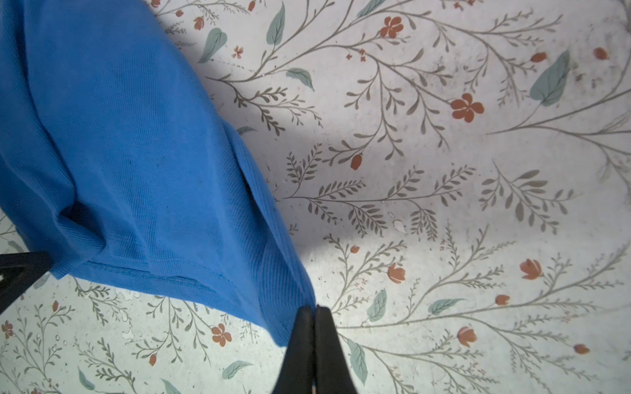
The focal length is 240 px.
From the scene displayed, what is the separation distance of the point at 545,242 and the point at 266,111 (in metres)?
0.211

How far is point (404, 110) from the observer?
167mm

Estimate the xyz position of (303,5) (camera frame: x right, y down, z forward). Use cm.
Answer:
(-0.9, -14.3, 18.2)

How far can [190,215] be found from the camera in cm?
19.4

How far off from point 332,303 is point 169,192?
0.517 feet

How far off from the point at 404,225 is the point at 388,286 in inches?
1.67

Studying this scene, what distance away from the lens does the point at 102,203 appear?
218 mm

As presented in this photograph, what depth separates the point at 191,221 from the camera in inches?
7.64

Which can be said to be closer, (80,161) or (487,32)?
(487,32)

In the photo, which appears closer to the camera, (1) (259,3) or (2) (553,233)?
(2) (553,233)

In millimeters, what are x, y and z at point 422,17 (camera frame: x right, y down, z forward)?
(76, -119, 162)

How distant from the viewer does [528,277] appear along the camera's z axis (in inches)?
5.99

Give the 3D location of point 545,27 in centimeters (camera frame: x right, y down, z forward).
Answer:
(14.6, -10.1, 14.5)

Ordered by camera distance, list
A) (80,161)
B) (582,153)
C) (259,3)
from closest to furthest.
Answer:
(582,153), (259,3), (80,161)

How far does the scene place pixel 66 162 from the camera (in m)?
0.226

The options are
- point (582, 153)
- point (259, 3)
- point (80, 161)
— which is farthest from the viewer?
point (80, 161)

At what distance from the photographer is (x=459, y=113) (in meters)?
0.158

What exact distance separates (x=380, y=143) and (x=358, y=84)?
45 millimetres

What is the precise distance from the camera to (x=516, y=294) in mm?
154

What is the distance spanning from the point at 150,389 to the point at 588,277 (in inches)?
13.67

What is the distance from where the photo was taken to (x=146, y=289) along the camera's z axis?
8.53 inches

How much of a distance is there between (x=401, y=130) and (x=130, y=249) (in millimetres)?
249

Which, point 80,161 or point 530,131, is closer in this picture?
point 530,131
